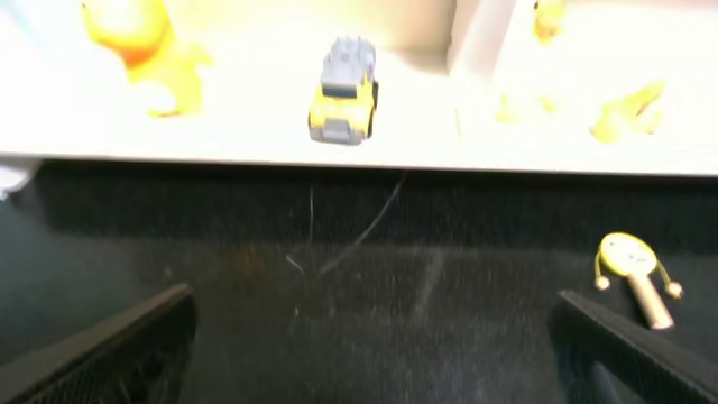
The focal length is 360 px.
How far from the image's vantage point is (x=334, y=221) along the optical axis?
16.39 inches

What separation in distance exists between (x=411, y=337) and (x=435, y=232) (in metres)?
0.123

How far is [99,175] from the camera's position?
1.510ft

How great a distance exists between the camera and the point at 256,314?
0.348 meters

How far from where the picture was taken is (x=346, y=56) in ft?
1.085

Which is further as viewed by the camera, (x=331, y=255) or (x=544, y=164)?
(x=331, y=255)

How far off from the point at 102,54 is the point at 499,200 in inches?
20.84

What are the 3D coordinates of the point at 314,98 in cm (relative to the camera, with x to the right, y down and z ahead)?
(-3.3, -9.6, 33.4)

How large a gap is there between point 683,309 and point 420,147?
299mm

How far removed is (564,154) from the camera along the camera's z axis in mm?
349

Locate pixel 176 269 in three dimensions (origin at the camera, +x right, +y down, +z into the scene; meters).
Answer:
(-0.182, 0.070, 0.378)

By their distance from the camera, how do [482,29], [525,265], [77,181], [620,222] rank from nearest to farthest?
[482,29], [525,265], [620,222], [77,181]

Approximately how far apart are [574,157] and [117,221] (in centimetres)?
49.3

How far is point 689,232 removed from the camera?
1.338 ft

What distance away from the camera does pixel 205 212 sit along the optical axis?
42.4 centimetres

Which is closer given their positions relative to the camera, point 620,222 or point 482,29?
point 482,29

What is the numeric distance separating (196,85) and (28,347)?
0.937 ft

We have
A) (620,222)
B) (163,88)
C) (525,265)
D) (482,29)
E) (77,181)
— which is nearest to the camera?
(482,29)

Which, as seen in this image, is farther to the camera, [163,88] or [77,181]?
[77,181]

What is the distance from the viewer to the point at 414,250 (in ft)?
1.288

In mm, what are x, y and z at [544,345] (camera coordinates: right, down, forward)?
(176, 129, 328)

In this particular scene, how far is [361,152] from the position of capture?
1.155ft

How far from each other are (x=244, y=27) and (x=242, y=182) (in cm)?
19.4
